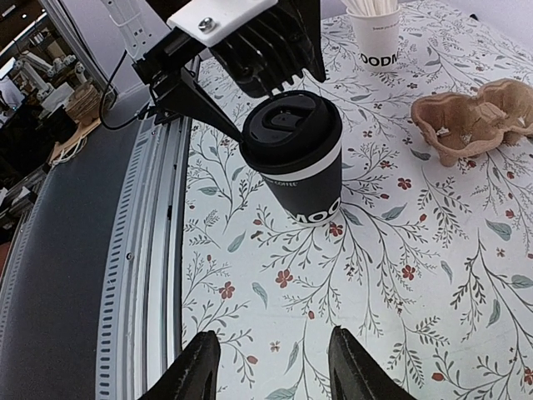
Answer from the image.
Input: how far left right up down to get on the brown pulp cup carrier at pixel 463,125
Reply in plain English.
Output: That's 25.1cm right and 4.5cm up.
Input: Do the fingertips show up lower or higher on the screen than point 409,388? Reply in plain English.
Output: The fingertips are higher in the shot.
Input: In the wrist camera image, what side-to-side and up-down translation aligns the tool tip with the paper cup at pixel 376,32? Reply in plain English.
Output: Slide 16.6cm right and 16.1cm up.
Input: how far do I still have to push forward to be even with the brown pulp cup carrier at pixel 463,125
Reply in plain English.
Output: 24.5cm forward.
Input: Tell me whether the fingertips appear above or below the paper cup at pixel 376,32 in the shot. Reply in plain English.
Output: In the shot, the fingertips are below the paper cup at pixel 376,32.
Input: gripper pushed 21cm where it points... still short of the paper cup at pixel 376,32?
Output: yes
